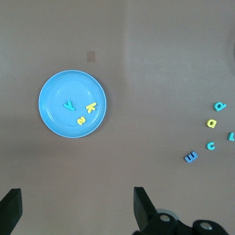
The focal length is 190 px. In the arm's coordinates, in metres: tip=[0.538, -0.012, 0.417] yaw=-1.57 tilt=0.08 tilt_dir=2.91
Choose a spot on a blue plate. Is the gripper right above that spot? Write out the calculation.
Blue plate: at (60, 93)
Spot straight below the gripper: (89, 116)
Gap right in the image ≈ -0.087 m
Gap up in the image ≈ 0.072 m
Image right, in the arm's axes = (cos(yaw), sin(yaw)) = (cos(-1.57), sin(-1.57)) = (0.001, -1.000)
Image up, in the arm's axes = (-sin(yaw), cos(yaw)) = (1.000, 0.001)
Move = gap right × image right + gap up × image up = -0.087 × (0.001, -1.000) + 0.072 × (1.000, 0.001) = (0.072, 0.087) m
Target = tip + move = (0.538, -0.012) + (0.072, 0.087) = (0.610, 0.075) m
Length of the move = √(0.072² + 0.087²) = 0.113 m
Lined up (within 0.02 m)? 0.113 ≥ 0.02, so no
